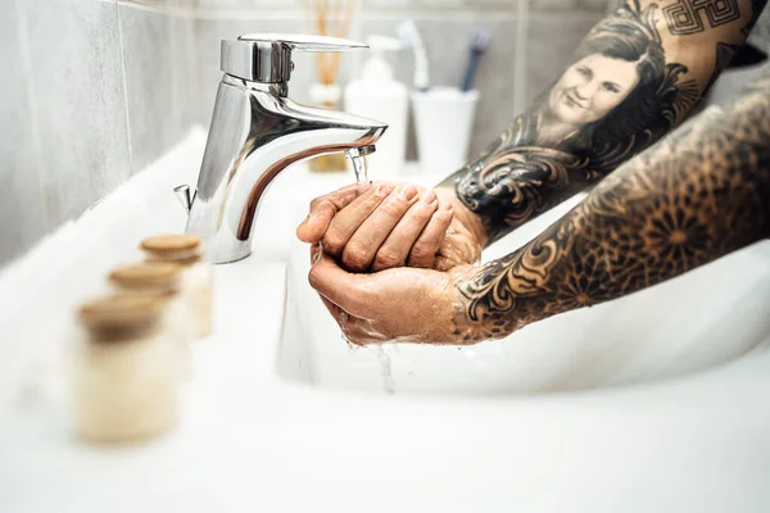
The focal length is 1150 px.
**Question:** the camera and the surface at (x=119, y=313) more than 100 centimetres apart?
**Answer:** no

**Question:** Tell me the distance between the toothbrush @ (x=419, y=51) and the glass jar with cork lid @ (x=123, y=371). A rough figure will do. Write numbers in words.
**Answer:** seventy-nine centimetres

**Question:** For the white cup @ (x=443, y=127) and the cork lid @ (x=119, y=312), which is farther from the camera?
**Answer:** the white cup

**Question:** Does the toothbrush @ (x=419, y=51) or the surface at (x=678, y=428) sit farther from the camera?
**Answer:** the toothbrush @ (x=419, y=51)

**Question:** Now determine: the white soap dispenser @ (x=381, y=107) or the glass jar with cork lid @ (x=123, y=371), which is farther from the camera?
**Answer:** the white soap dispenser

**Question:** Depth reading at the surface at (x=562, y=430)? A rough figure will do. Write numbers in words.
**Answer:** seventy-two centimetres

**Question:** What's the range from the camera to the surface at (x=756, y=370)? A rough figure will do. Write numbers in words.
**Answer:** seventy-eight centimetres

